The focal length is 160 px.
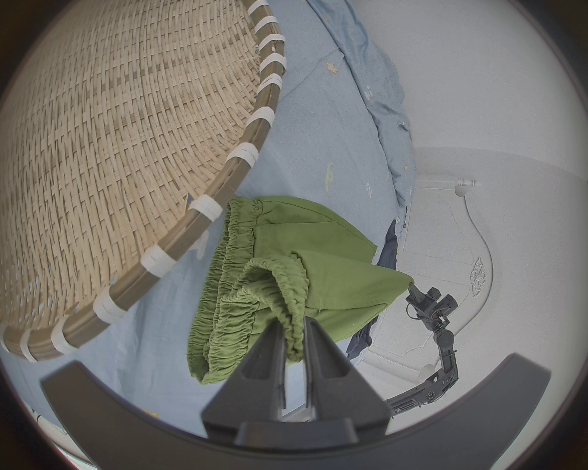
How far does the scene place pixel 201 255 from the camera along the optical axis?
4.98 inches

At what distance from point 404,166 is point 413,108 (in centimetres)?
103.7

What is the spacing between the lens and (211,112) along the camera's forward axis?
9.1cm

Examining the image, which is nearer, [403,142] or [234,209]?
[234,209]

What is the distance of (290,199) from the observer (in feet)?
0.63

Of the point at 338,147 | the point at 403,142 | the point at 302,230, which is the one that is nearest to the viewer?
the point at 302,230

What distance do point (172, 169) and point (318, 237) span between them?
198 mm

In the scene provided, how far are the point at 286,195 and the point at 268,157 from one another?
5.0 centimetres

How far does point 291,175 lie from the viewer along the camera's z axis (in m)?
0.19

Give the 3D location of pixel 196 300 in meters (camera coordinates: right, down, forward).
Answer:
(-0.090, 0.060, 0.126)

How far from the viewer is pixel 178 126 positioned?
81 millimetres

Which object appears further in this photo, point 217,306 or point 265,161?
point 265,161

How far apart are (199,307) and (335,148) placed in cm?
30.4

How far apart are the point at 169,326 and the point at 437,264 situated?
1.19 meters

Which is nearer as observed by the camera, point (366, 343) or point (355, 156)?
point (355, 156)

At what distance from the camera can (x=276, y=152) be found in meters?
0.17

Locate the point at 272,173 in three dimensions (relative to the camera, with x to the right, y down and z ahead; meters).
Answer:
(-0.024, -0.069, 0.169)

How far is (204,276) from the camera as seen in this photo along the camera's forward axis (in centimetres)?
13.0

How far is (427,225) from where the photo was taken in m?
0.88

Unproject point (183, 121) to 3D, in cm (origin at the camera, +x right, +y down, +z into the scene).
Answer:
(-7.9, -8.1, 8.3)

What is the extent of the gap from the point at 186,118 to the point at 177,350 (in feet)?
0.67

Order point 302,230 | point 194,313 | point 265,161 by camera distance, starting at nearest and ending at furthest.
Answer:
point 194,313 → point 265,161 → point 302,230

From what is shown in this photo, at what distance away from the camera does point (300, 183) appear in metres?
0.20
